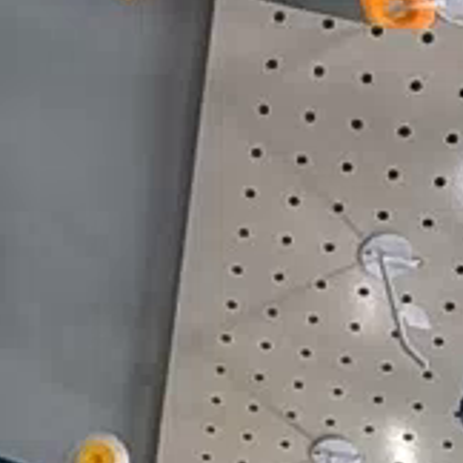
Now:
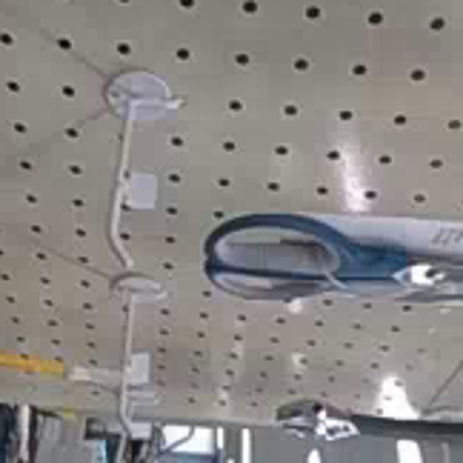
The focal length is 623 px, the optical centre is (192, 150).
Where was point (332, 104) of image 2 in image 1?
out of view
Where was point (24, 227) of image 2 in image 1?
[248, 375]
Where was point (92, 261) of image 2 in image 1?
[299, 418]
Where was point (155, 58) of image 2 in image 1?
[406, 225]
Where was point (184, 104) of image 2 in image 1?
[421, 264]
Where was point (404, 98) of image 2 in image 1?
out of view
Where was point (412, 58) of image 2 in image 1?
out of view
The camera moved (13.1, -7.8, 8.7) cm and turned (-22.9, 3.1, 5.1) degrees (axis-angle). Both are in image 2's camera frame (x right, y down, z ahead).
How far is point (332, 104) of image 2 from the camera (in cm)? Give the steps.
Same point in image 1: out of view, so can't triangulate
Estimated depth ≈ 31.9 cm
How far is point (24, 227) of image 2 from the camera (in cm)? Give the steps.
Same point in image 1: (248, 375)
Lens distortion: small
Without the rotation = (248, 375) rotated by (22.9, -3.1, -5.1) degrees = (219, 113)
Shift in x = 219 - 24 = 195 px
Pixels from centre = 219 - 192 = 27 px
Depth = (focal length · move right - pixels from centre · move ahead) / shift = (623 · 13.1 - 27 · 8.7) / 195 = (8161.3 - 234.9) / 195 = 7926.4 / 195 = 40.6 cm
